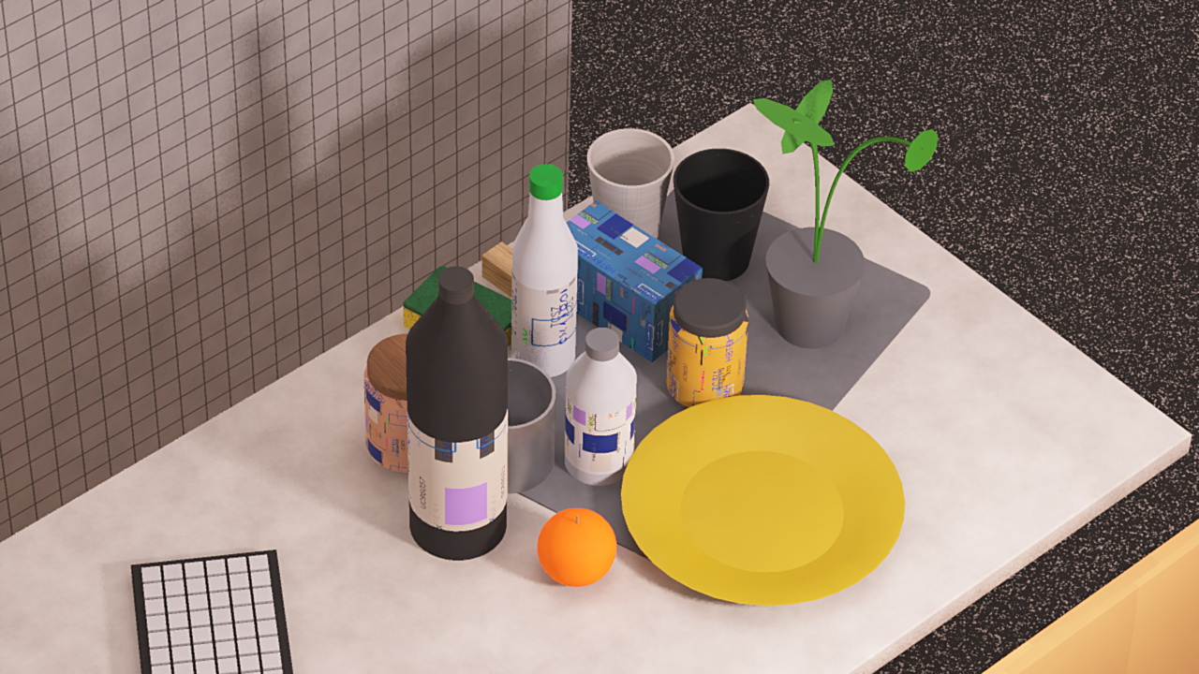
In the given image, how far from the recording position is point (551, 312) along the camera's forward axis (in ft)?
11.37

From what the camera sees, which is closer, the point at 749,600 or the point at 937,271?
the point at 749,600

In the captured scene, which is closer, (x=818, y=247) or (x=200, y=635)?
(x=200, y=635)

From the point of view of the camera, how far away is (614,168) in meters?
3.65

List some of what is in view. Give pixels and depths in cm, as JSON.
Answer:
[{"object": "plate", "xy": [762, 500], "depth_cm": 342.0}, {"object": "bottle", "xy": [544, 278], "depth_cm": 343.5}]

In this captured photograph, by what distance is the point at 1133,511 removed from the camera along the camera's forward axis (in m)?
4.52

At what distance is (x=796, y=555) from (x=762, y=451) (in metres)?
0.13

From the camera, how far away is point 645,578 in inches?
132.26

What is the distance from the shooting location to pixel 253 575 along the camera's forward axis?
10.923 feet

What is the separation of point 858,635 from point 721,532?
6.46 inches

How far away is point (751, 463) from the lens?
11.322ft

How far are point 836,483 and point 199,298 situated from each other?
2.535 feet

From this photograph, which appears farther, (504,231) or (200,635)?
(504,231)

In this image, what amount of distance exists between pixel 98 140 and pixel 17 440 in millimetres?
356

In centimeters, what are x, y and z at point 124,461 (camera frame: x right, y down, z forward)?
(-49.5, 12.9, 392.2)

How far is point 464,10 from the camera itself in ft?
12.74

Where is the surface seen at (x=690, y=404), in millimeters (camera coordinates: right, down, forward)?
(85, 63, 3493)

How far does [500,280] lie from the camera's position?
11.819ft
